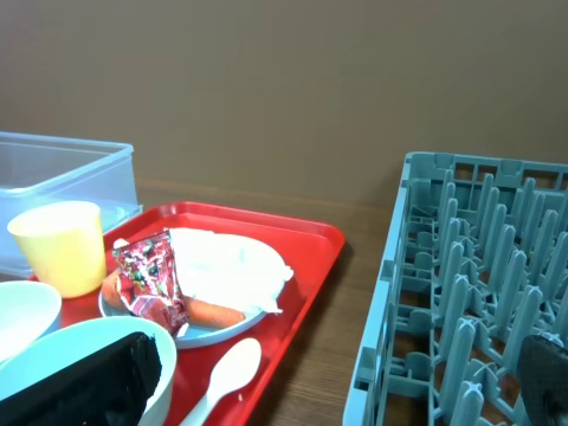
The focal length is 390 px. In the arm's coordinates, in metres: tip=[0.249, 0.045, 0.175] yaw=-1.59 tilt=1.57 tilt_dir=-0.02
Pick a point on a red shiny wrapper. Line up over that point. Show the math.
Red shiny wrapper: pixel (148, 284)
Going straight down, the gripper lands: below the image
Gap right in the image ≈ -0.171 m
Gap up in the image ≈ 0.223 m
Image right, in the arm's axes = (cos(yaw), sin(yaw)) = (cos(-1.59), sin(-1.59)) = (-0.019, -1.000)
Image up, in the arm's axes = (-sin(yaw), cos(yaw)) = (1.000, -0.019)
Move = gap right * image right + gap up * image up = -0.171 * (-0.019, -1.000) + 0.223 * (1.000, -0.019) = (0.226, 0.167) m
Goal = tip + move = (0.249, 0.045) + (0.226, 0.167) = (0.475, 0.212) m
Distance to move = sqrt(0.226^2 + 0.167^2) = 0.281 m
Lined up before the move (within 0.02 m)? 0.281 >= 0.02, so no
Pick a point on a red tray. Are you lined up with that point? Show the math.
Red tray: pixel (309, 241)
Going straight down, the gripper lands: below the image
Gap right in the image ≈ -0.032 m
Gap up in the image ≈ 0.385 m
Image right, in the arm's axes = (cos(yaw), sin(yaw)) = (cos(-1.59), sin(-1.59)) = (-0.019, -1.000)
Image up, in the arm's axes = (-sin(yaw), cos(yaw)) = (1.000, -0.019)
Move = gap right * image right + gap up * image up = -0.032 * (-0.019, -1.000) + 0.385 * (1.000, -0.019) = (0.386, 0.025) m
Goal = tip + move = (0.249, 0.045) + (0.386, 0.025) = (0.635, 0.070) m
Distance to move = sqrt(0.386^2 + 0.025^2) = 0.387 m
Lined up (within 0.02 m)? 0.387 >= 0.02, so no
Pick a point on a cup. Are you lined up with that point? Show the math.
Cup: pixel (57, 230)
Going straight down, the gripper lands: below the image
Gap right in the image ≈ -0.269 m
Gap up in the image ≈ 0.255 m
Image right, in the arm's axes = (cos(yaw), sin(yaw)) = (cos(-1.59), sin(-1.59)) = (-0.019, -1.000)
Image up, in the arm's axes = (-sin(yaw), cos(yaw)) = (1.000, -0.019)
Move = gap right * image right + gap up * image up = -0.269 * (-0.019, -1.000) + 0.255 * (1.000, -0.019) = (0.260, 0.264) m
Goal = tip + move = (0.249, 0.045) + (0.260, 0.264) = (0.509, 0.309) m
Distance to move = sqrt(0.260^2 + 0.264^2) = 0.371 m
Lined up (within 0.02 m)? 0.371 >= 0.02, so no
